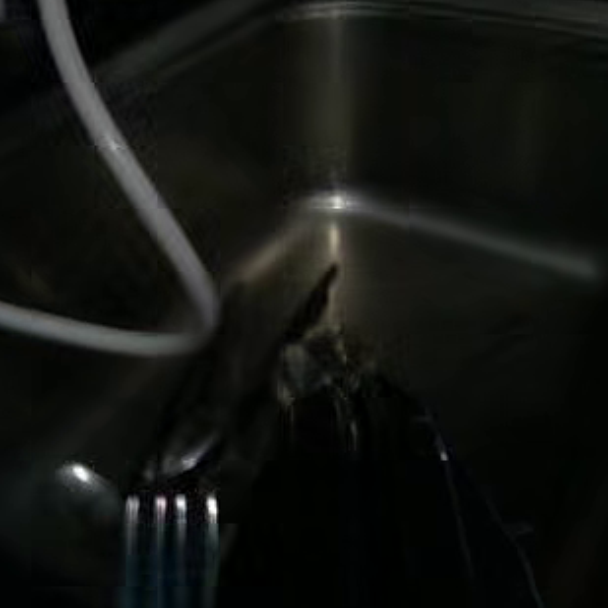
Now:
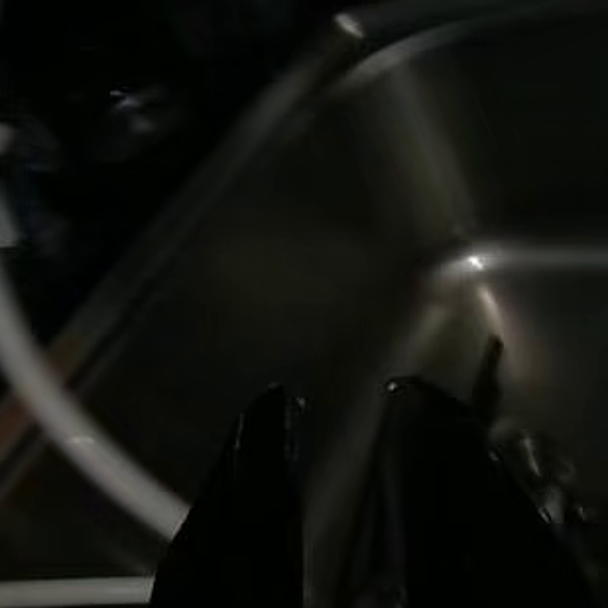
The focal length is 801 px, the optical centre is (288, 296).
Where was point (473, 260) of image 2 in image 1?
[333, 200]
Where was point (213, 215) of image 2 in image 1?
[161, 71]
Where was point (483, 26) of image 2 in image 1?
[406, 12]
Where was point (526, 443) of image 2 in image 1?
[339, 344]
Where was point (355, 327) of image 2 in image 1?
[228, 217]
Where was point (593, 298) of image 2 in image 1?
[416, 254]
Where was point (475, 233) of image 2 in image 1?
[342, 179]
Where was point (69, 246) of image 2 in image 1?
[34, 48]
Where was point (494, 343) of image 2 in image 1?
[333, 268]
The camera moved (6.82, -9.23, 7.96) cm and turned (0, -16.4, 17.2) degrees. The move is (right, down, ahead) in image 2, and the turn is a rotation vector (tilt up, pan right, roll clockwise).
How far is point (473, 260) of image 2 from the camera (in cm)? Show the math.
In image 1: (333, 200)
Lens distortion: small
Without the rotation = (333, 200) rotated by (0, 16.4, -17.2) degrees = (537, 150)
Disparity in y = 150 - 260 = -110 px
Pixels from centre = 150 - 296 = -146 px
Depth = (focal length · move down - pixels from centre · move ahead) / disparity = (801 · (-9.23) - (-146) · 7.96) / (-110) = (-7393.23 - (-1162.16)) / (-110) = -6231.07 / (-110) = 56.6 cm
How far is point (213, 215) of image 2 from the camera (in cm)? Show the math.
In image 1: (161, 71)
Lens distortion: small
Without the rotation = (161, 71) rotated by (0, 16.4, -17.2) degrees = (328, 87)
Disparity in y = 87 - 215 = -128 px
Pixels from centre = 87 - 296 = -209 px
Depth = (focal length · move down - pixels from centre · move ahead) / disparity = (801 · (-9.23) - (-209) · 7.96) / (-128) = (-7393.23 - (-1663.64)) / (-128) = -5729.59 / (-128) = 44.8 cm
